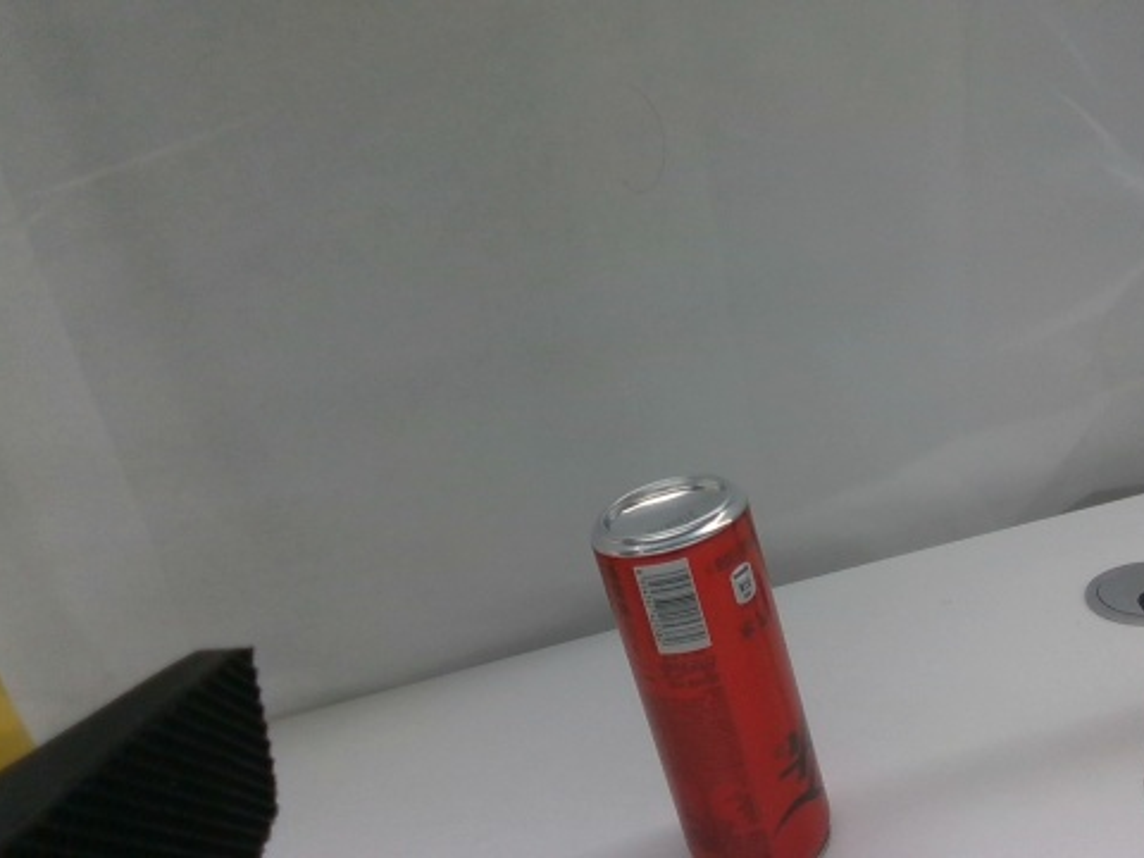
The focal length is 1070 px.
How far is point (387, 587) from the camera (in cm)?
60.2
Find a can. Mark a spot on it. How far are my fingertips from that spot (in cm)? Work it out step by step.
Where the fingertips would meet: at (728, 725), depth ≈ 11.9 cm
Can: at (675, 537), depth ≈ 33.5 cm
Ahead = object depth − fingertip depth = 33.5 − 11.9 = 21.6 cm
Right of the fingertips ≈ -0.3 cm
Down from the fingertips ≈ 0.0 cm
Total distance = √(ahead² + right² + down²) = √(21.6² + (-0.3)² + 0.0²) = 21.6 cm
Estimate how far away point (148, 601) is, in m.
0.589
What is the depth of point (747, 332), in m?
0.583
